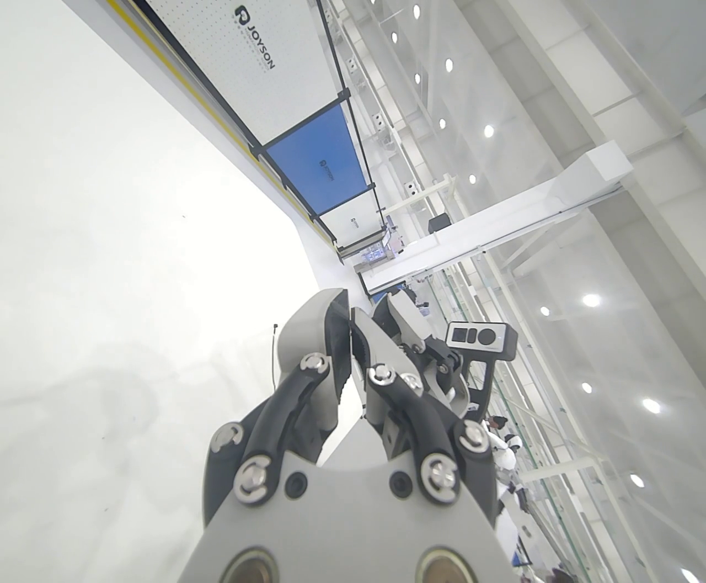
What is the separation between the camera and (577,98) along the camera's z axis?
2.108 meters

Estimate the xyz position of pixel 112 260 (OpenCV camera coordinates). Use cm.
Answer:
(-19.3, -3.9, 20.1)

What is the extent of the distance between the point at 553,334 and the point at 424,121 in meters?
4.297

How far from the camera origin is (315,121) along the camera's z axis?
1789mm

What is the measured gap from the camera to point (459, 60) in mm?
3274

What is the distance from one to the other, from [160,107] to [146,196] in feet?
0.577

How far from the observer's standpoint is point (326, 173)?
230.7 cm

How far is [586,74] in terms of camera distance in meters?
2.064

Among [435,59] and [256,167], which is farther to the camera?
[435,59]

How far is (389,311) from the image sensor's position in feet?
0.651

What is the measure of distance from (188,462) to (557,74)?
3.672 metres

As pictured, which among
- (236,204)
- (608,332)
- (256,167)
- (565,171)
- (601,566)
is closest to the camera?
(236,204)

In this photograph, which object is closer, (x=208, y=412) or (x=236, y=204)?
(x=208, y=412)

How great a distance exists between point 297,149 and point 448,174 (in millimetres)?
3306

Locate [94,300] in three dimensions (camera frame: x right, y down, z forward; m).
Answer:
(-0.184, -0.006, 0.177)

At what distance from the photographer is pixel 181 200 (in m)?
0.308

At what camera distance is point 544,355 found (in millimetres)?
4078

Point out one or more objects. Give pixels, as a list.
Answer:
- black zip tie (272,355)
